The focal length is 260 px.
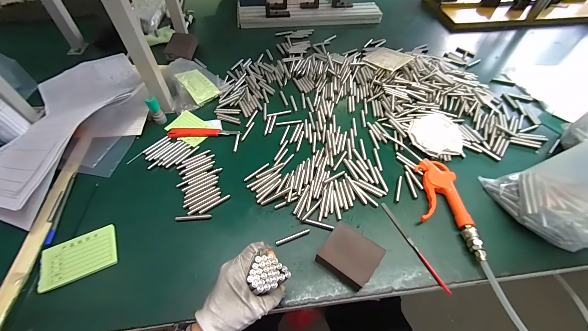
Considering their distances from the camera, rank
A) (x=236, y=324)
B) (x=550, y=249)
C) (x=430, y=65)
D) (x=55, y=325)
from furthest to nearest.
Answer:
(x=430, y=65), (x=55, y=325), (x=550, y=249), (x=236, y=324)

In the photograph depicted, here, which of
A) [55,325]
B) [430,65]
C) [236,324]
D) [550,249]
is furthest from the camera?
[430,65]

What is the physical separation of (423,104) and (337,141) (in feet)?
0.827

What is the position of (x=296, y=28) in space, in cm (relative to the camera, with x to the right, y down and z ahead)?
(0.9, -45.7, 85.3)

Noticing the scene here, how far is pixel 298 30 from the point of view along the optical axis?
0.848m

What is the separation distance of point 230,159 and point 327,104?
0.266 meters

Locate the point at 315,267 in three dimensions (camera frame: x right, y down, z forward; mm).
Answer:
(32, 154, 386)

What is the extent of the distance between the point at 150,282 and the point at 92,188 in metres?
0.258

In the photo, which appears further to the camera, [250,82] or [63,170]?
[250,82]

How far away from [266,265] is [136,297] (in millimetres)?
436

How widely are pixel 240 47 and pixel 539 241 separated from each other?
32.71 inches

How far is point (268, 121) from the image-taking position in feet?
1.887

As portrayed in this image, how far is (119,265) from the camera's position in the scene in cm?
53.1

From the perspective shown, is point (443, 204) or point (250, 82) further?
point (250, 82)

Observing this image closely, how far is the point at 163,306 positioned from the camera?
1.992 feet

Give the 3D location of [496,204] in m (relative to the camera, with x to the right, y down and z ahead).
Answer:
(0.364, 0.070, 0.460)

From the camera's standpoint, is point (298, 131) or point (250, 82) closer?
point (298, 131)

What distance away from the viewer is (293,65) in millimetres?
704

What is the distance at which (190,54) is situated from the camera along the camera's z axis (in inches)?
28.83

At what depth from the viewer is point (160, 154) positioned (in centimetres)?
50.6

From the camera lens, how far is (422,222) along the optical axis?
43.1 centimetres

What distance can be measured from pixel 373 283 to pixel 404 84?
19.18 inches

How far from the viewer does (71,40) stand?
0.719 m
